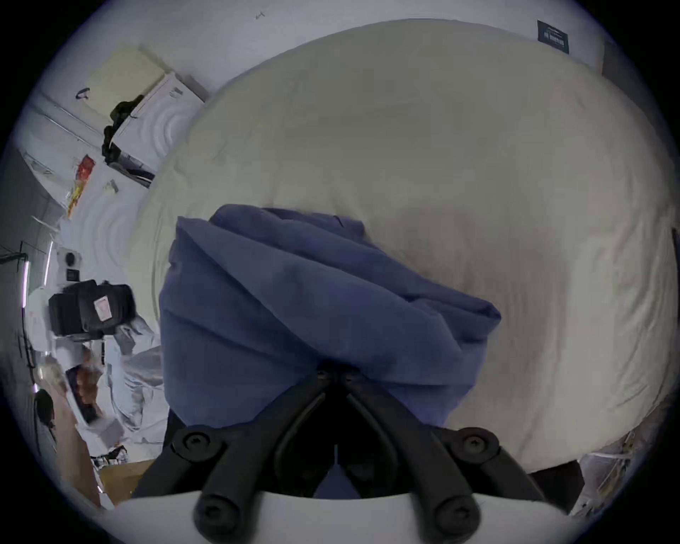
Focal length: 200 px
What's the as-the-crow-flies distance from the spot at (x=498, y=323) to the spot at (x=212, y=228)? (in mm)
180 mm
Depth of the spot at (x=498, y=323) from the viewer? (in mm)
87 mm
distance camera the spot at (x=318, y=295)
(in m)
0.094 m
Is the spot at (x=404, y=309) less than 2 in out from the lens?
No
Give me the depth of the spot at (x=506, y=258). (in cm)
9.3 cm
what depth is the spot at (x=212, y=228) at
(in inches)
4.4 in
